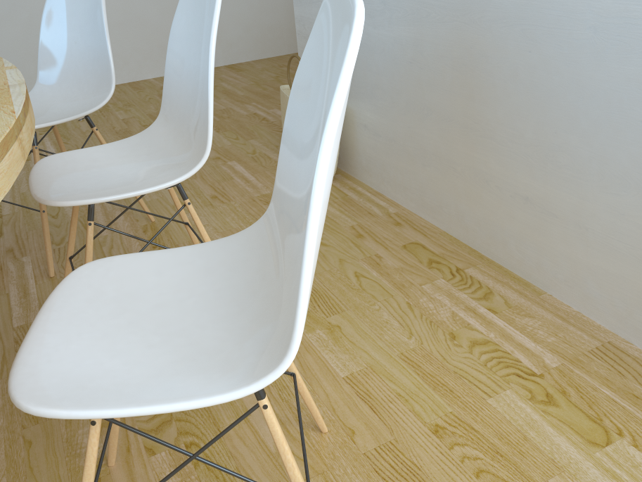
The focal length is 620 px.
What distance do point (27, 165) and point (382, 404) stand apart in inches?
94.9

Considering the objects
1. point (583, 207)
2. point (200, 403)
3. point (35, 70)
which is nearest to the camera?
point (200, 403)

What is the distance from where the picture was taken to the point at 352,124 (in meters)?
2.45

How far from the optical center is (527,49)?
152 cm

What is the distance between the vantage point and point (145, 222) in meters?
2.34

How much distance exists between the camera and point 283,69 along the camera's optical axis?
456 centimetres

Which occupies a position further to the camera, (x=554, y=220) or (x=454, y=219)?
(x=454, y=219)

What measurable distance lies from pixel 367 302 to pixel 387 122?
0.77m

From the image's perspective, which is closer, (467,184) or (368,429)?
(368,429)

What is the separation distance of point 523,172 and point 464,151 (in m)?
0.25

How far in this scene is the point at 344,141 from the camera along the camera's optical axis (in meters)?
2.55

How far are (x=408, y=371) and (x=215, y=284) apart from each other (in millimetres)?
641

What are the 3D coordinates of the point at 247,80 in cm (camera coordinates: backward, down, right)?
(-432, -113, -51)

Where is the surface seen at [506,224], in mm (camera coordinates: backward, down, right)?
(-1783, -49, 532)

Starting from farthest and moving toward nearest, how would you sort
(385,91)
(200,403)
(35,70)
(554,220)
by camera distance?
(35,70) > (385,91) > (554,220) > (200,403)

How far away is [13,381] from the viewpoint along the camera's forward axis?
798 mm

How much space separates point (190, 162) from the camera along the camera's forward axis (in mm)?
1459

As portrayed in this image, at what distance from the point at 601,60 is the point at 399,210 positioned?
1012 mm

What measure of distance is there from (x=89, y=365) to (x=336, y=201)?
160 cm

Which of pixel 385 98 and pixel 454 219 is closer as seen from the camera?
pixel 454 219

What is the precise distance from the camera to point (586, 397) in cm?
135

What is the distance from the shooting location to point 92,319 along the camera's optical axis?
3.09 feet

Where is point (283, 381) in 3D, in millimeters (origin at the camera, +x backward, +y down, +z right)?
(-1481, 329, -89)
